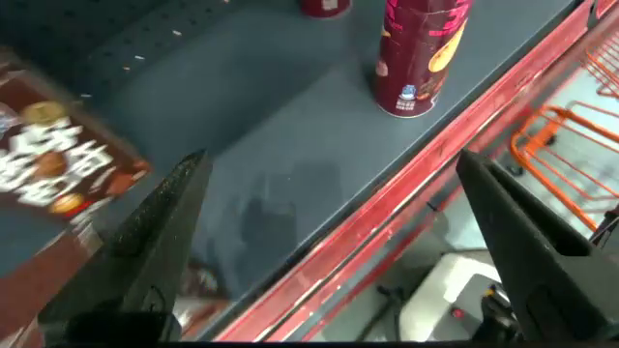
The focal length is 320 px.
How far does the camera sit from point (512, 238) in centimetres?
9.4

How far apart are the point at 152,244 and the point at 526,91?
1.229 ft

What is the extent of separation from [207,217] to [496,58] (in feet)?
1.074

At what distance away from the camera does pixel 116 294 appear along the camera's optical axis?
2.68 inches

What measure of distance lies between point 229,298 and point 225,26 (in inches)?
11.37

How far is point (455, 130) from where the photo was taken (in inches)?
11.92

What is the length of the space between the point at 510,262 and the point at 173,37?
0.359m

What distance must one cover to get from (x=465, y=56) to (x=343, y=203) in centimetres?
20.6

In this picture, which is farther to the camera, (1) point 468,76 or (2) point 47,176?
(1) point 468,76

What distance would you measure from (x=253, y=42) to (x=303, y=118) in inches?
4.47

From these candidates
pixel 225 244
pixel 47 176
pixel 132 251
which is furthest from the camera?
pixel 225 244

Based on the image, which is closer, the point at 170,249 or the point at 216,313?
the point at 170,249

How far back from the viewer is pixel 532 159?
1.247 metres

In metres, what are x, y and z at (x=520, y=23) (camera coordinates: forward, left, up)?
(0.341, -0.230, 0.167)

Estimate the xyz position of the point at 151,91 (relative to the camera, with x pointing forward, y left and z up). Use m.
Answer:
(0.328, 0.165, 0.090)

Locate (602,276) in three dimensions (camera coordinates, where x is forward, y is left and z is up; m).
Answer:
(0.073, -0.068, -0.023)

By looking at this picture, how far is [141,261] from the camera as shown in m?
0.077

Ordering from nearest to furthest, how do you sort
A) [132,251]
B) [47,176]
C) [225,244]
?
1. [132,251]
2. [47,176]
3. [225,244]

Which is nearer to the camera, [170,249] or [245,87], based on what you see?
[170,249]

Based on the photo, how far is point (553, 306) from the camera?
77 mm

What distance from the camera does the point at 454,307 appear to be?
908mm

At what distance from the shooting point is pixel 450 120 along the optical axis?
30.7cm

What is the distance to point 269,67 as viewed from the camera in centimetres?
33.3
